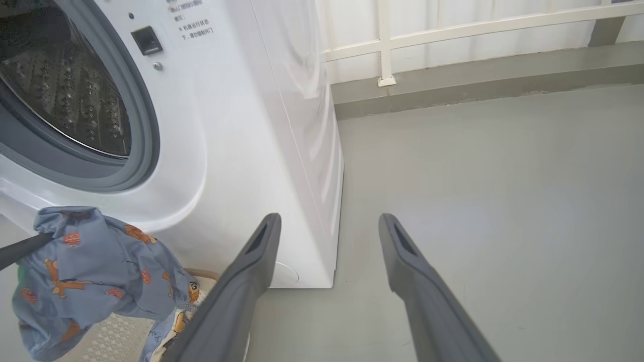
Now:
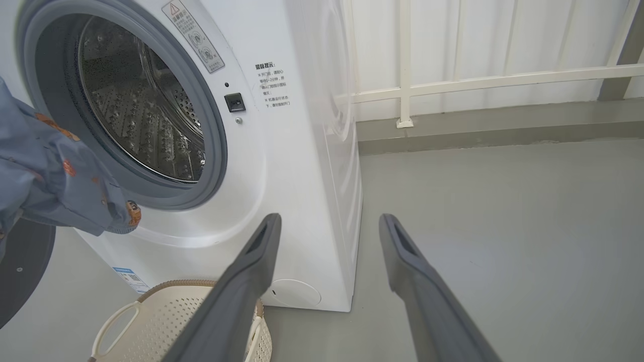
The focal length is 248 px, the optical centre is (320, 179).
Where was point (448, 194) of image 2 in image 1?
[434, 154]
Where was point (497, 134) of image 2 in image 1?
[484, 88]
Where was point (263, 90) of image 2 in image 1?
[174, 15]
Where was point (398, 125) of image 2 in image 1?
[380, 83]
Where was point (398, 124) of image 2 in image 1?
[380, 83]
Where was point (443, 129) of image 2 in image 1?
[428, 85]
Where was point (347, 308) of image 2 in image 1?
[329, 284]
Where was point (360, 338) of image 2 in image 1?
[344, 315]
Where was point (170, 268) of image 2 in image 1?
hidden
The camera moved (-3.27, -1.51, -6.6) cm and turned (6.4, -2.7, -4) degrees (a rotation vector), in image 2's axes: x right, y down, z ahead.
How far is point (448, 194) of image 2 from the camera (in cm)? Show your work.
Match in image 1: (434, 154)
Lens distortion: small
With the camera's turn undone = (434, 154) rotated by (-6.4, 2.7, 4) degrees = (449, 190)
Disparity in y = 190 − 194 = -4 px, too small to triangulate
Depth by eye ≈ 76.2 cm
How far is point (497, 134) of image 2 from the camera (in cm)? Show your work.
Match in image 1: (484, 88)
Lens distortion: small
With the camera's turn undone = (484, 88) rotated by (-6.4, 2.7, 4) degrees = (501, 128)
Disparity in y = 128 − 134 = -6 px, too small to triangulate
Depth by eye ≈ 92.6 cm
